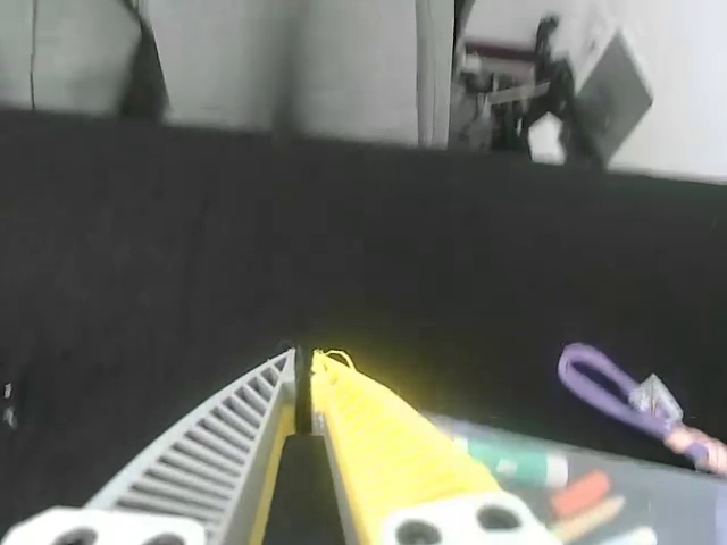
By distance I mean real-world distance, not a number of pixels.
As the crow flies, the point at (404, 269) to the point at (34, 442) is 26.0 centimeters.
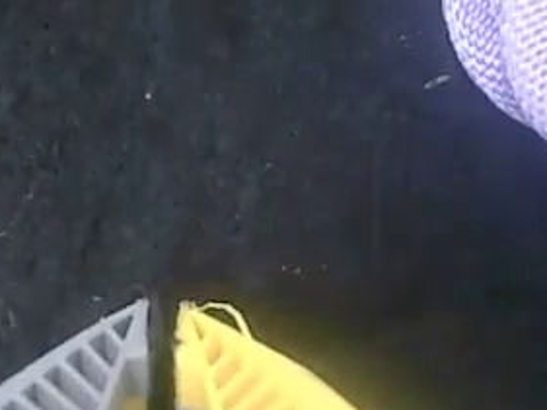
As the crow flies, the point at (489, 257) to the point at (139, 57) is 6.4 centimeters.
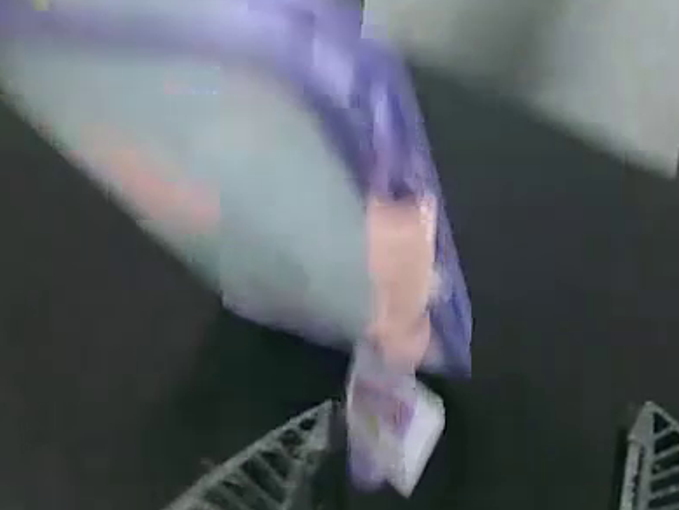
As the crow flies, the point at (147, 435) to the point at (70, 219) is 12.2 centimeters.
